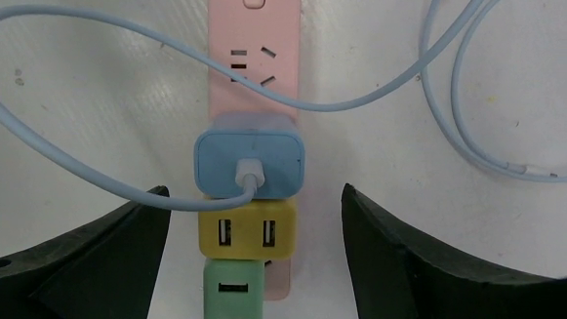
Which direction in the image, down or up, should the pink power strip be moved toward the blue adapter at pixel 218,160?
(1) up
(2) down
(2)
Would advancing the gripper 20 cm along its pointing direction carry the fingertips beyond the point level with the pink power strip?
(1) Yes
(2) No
(1)
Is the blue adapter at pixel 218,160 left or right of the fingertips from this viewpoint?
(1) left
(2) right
(1)
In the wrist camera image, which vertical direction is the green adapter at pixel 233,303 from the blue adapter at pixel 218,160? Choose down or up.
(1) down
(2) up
(1)
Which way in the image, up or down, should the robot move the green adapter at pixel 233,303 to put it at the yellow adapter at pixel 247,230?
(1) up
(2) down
(1)
